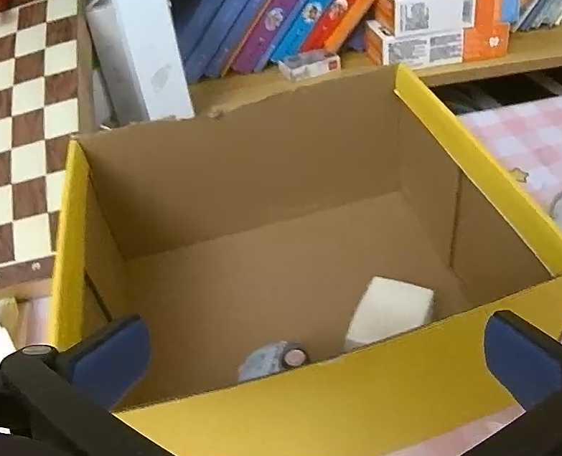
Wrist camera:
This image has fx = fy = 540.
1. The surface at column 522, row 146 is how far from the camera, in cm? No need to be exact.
46 centimetres.
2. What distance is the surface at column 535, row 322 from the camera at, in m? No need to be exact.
0.22 metres.
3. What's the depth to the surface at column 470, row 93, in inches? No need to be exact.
26 inches.
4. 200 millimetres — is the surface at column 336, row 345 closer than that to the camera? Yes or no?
No.
